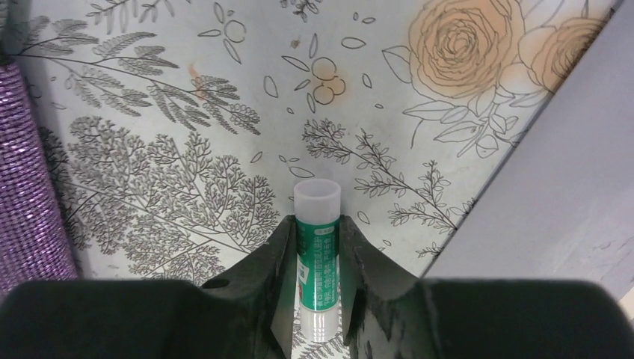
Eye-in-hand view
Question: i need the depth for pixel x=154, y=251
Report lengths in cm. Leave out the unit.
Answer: 17.4

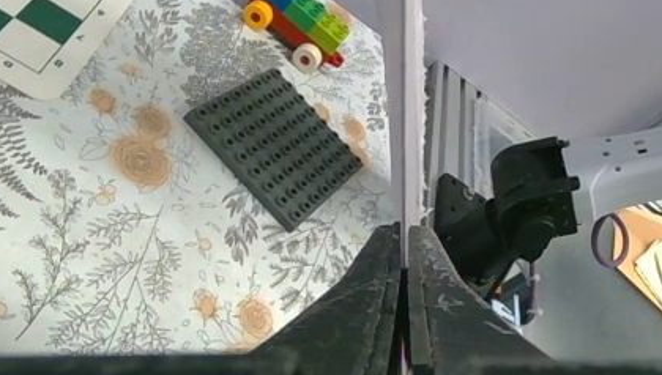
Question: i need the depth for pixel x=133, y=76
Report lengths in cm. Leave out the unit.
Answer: 55.9

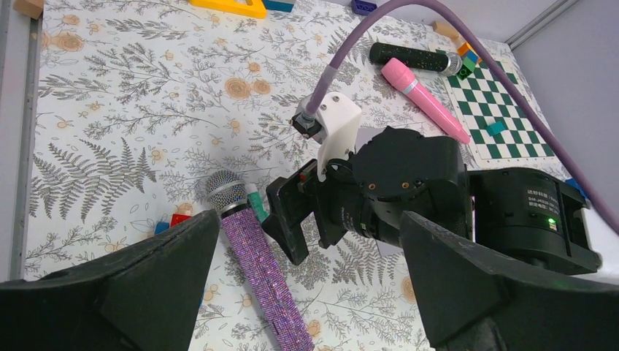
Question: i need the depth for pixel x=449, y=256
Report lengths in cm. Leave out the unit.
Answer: 9.7

